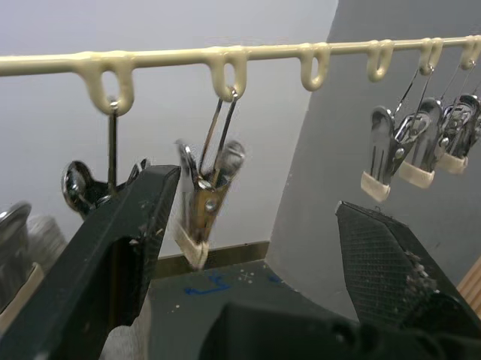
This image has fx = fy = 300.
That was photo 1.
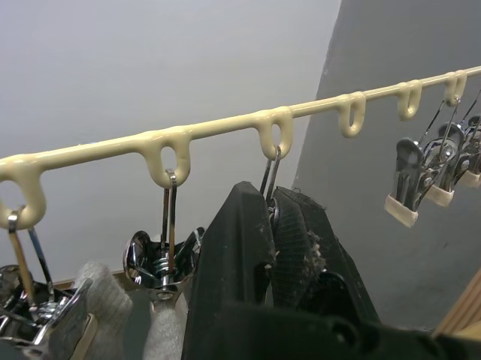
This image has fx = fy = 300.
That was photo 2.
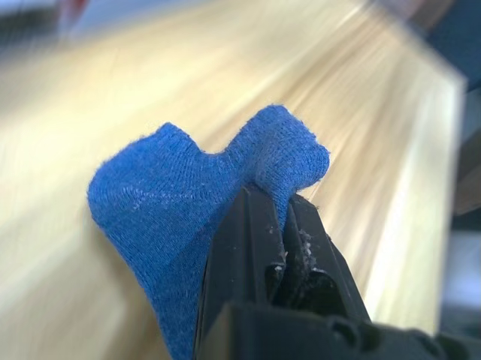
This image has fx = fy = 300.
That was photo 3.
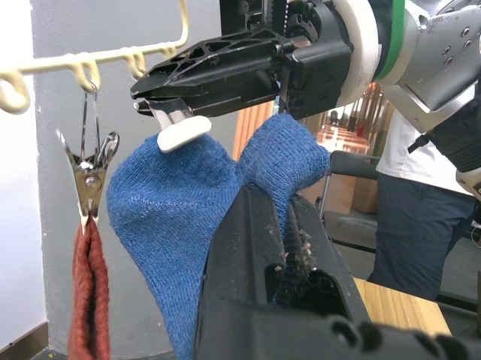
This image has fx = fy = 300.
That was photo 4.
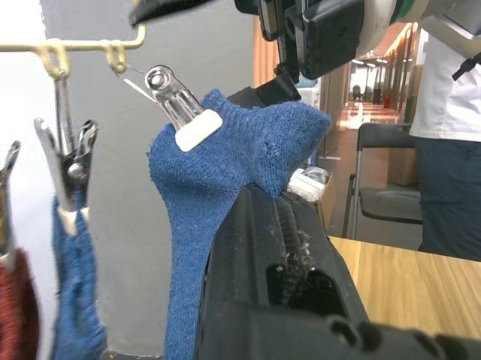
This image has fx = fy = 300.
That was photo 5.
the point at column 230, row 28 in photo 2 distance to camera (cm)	68
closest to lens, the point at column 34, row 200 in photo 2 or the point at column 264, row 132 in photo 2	point at column 34, row 200 in photo 2
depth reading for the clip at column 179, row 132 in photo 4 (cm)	12
